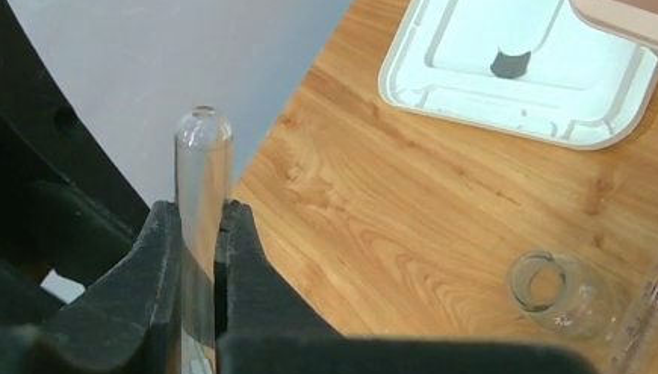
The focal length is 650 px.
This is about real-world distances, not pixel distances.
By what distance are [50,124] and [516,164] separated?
393 mm

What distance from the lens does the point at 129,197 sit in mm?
166

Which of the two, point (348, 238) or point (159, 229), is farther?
point (348, 238)

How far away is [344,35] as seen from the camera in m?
0.657

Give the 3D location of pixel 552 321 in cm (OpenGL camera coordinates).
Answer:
(11.7, -7.1, -37.3)

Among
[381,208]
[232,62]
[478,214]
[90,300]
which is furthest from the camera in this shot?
[232,62]

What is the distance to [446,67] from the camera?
556mm

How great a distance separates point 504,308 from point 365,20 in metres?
0.315

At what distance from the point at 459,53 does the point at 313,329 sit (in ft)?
1.648

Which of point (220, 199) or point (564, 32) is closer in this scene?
point (220, 199)

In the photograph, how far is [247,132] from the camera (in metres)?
0.729

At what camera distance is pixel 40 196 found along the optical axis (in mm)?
163

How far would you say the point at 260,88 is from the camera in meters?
0.711

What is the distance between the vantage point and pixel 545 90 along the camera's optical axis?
49.4 cm

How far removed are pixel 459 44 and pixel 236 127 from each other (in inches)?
10.63

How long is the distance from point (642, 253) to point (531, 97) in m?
0.134

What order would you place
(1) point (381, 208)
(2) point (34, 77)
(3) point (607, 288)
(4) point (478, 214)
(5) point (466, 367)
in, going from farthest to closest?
(1) point (381, 208), (4) point (478, 214), (3) point (607, 288), (2) point (34, 77), (5) point (466, 367)

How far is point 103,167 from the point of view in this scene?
0.164 metres

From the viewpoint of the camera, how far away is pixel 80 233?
0.550 feet

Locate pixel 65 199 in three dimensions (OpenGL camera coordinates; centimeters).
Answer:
(-6.7, -0.3, -15.9)

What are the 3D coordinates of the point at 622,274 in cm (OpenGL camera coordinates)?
(17.4, -5.1, -42.5)

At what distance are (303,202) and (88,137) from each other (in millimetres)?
455
